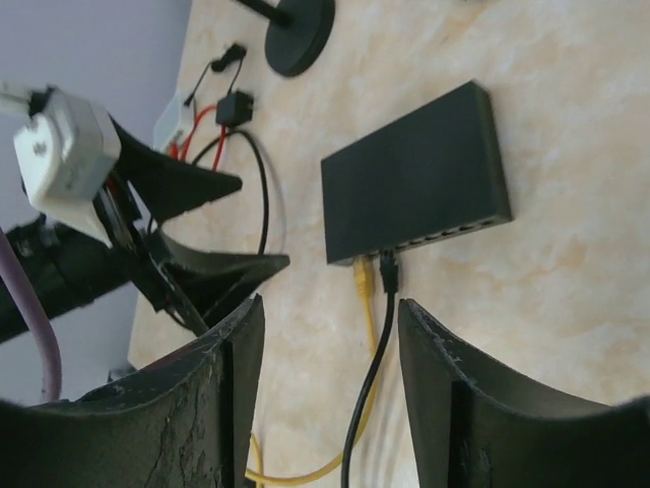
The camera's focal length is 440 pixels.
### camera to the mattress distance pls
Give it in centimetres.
I don't see the mattress anywhere in the frame.

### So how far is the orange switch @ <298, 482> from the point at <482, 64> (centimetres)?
I can't spot any orange switch.

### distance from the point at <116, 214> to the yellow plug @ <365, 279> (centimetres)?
Around 19.1 cm

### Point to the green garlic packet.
This photo doesn't show any green garlic packet.

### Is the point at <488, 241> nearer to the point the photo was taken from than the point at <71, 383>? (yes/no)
Yes

